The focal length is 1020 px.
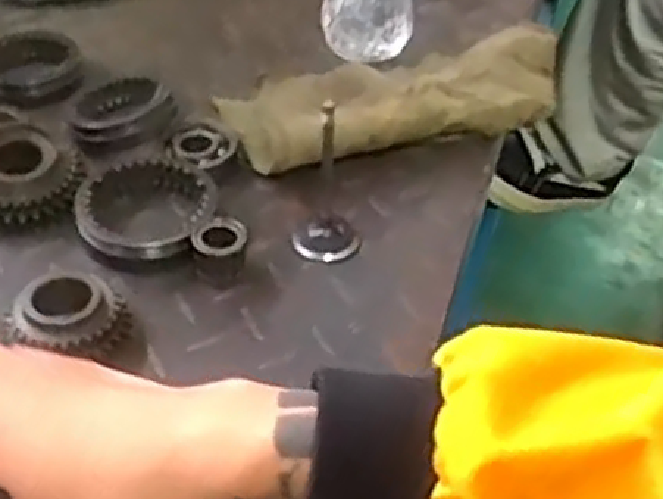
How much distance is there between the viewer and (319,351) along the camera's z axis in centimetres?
51.8

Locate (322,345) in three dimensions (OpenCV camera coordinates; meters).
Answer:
(-0.005, 0.048, 0.522)

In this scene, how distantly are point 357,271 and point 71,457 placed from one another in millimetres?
229

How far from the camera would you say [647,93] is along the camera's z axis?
1.162 meters

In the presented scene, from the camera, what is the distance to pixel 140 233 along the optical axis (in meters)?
0.598

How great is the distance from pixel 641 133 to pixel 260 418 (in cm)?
98.5

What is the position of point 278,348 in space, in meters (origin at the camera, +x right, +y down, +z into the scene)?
(-0.027, 0.050, 0.520)

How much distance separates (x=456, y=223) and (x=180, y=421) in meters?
0.281

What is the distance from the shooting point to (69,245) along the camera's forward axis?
1.871 ft

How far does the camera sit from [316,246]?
576 mm

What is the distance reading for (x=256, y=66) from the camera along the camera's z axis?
714 millimetres

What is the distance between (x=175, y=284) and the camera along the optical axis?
55.2cm

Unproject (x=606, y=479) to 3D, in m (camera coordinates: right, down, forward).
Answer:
(0.092, 0.077, 0.354)

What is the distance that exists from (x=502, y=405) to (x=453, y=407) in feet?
0.057

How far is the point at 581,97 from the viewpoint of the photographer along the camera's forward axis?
3.946 ft

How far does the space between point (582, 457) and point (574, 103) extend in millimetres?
919

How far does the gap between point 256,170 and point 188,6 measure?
20.5cm

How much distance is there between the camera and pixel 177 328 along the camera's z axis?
0.531 m
